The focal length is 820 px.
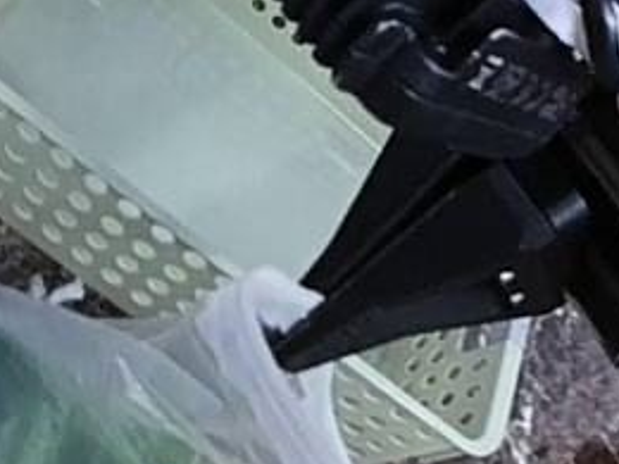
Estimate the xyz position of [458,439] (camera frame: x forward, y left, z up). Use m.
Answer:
(0.314, -0.059, -0.082)

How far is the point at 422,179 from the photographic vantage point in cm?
18.7

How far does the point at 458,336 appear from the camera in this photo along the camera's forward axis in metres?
0.378

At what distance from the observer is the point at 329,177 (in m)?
0.449

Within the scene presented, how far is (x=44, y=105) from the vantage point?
354 mm

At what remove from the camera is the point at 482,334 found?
367 mm

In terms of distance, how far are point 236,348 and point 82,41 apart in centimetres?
23.0

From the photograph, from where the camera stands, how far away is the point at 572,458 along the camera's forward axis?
48.9cm

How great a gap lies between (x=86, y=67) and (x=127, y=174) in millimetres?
58

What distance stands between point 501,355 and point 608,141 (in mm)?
199

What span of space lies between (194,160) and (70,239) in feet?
0.333

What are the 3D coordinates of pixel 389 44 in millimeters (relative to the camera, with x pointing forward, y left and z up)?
(107, -11, 25)

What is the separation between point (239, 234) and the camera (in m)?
0.395

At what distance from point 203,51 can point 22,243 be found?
6.20 inches

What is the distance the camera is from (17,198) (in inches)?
11.84

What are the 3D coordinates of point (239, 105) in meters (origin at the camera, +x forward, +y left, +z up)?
(0.427, 0.037, 0.067)

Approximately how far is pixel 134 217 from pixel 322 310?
106mm

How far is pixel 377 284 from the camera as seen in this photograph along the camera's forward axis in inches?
7.48
